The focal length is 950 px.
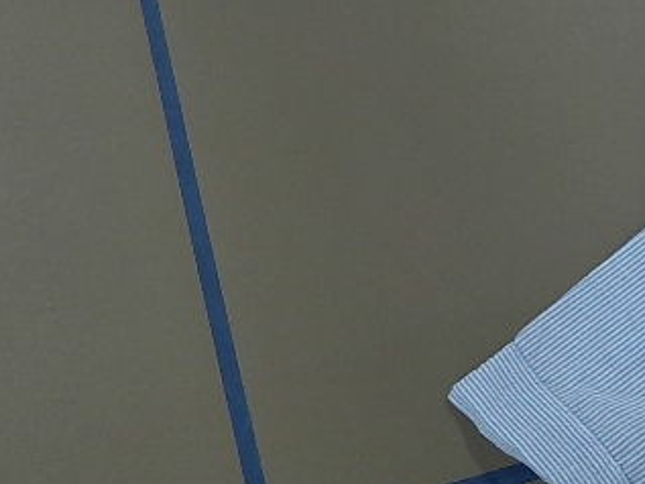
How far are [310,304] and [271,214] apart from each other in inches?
2.16

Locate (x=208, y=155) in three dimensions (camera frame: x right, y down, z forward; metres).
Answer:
(-0.062, -0.048, 0.529)

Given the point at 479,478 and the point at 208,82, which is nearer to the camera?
the point at 479,478

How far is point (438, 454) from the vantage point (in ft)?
1.502

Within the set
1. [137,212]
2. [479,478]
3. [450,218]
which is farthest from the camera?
[137,212]

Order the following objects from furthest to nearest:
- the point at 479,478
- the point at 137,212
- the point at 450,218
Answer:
the point at 137,212, the point at 450,218, the point at 479,478

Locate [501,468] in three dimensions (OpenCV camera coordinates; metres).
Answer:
(0.086, 0.110, 0.450)

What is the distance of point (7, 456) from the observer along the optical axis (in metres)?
0.497

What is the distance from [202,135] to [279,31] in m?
0.075

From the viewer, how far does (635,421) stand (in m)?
0.434

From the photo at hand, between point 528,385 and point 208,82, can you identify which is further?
point 208,82

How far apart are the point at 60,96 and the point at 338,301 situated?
0.675 feet

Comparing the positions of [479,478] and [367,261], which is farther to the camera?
[367,261]

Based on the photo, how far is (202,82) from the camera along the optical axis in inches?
21.39

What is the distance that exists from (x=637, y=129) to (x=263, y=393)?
0.239 metres

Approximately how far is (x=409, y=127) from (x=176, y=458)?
211mm

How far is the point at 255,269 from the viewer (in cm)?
50.4

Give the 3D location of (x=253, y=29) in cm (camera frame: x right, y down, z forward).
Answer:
(-3.9, -12.2, 54.8)

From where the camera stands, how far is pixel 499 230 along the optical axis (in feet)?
1.596

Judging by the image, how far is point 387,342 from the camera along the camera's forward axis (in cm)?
47.9

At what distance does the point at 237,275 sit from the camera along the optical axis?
50.5cm

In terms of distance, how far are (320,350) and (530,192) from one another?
0.449ft

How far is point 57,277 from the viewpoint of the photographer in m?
0.523
